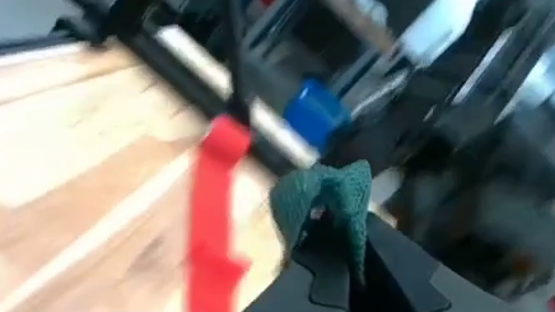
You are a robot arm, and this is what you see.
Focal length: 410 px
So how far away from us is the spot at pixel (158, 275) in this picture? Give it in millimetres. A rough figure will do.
356 millimeters

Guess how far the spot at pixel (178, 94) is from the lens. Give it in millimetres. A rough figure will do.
584 millimeters

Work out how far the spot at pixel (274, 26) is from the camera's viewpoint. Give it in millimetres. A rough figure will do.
2603 millimeters

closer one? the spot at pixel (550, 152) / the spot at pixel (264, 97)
The spot at pixel (550, 152)

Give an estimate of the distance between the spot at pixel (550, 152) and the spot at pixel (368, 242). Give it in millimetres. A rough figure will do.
219 millimeters

